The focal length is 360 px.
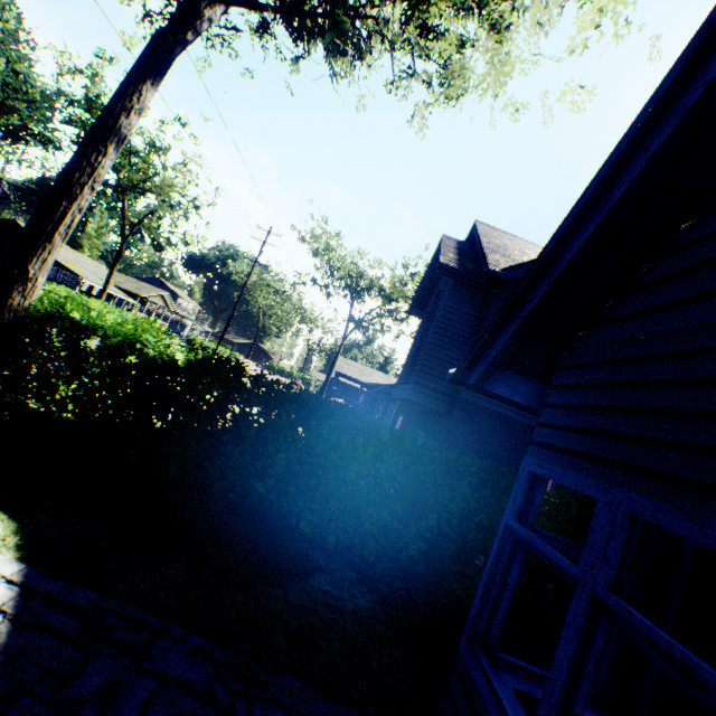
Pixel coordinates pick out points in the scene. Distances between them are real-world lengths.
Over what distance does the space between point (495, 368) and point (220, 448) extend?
433 cm

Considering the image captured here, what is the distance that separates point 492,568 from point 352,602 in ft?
8.68

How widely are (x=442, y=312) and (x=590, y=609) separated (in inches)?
345

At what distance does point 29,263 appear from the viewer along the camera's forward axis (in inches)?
225

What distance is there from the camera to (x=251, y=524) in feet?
18.3

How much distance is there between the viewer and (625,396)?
2178 millimetres

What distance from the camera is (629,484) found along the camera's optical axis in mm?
1910

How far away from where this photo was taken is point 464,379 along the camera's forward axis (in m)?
3.55

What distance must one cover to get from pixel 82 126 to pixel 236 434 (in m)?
40.8

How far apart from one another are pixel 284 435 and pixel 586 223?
495 cm

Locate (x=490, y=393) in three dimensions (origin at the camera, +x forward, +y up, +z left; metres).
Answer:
(3.57, -0.35, -1.32)

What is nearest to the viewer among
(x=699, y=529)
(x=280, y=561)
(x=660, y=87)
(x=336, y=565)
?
(x=699, y=529)

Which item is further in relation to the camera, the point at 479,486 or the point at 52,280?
the point at 52,280

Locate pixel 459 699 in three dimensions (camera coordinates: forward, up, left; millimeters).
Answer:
(2586, -2469, -731)

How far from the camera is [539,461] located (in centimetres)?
276

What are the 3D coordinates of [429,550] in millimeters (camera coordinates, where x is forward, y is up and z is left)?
(5637, -3039, -1119)

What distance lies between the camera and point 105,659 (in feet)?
8.73

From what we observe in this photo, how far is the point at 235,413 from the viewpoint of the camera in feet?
19.1

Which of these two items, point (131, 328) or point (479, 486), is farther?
point (131, 328)

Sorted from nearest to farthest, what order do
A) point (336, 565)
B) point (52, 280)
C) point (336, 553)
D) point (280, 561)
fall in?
point (280, 561), point (336, 565), point (336, 553), point (52, 280)

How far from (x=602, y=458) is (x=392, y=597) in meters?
4.31

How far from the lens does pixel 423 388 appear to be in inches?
391

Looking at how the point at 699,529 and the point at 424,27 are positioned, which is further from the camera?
the point at 424,27
